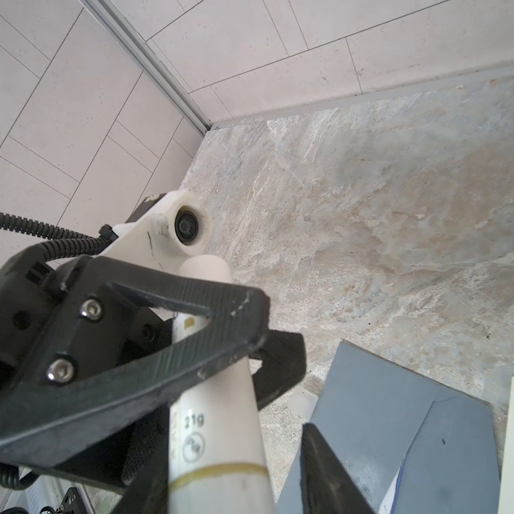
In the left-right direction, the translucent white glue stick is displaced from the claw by 3 millimetres left.
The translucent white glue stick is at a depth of 66 millimetres.
